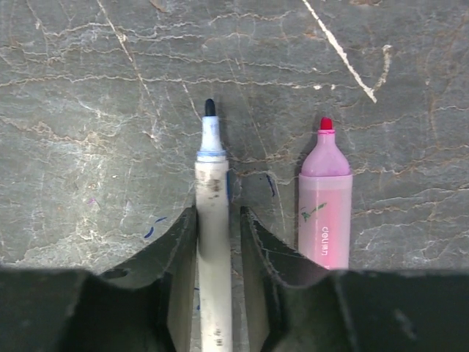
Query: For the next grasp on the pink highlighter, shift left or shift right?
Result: right
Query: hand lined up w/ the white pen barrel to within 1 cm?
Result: no
